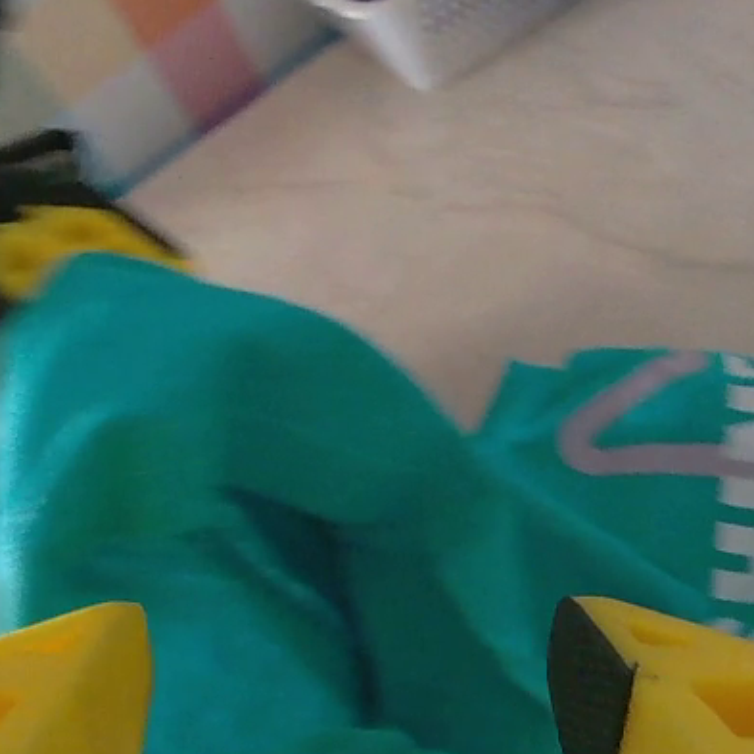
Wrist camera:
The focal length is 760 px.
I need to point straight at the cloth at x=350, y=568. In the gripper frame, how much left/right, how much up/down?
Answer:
You'd move 1 mm to the right and 45 mm down.
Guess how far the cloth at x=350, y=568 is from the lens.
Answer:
Close to 169 mm.
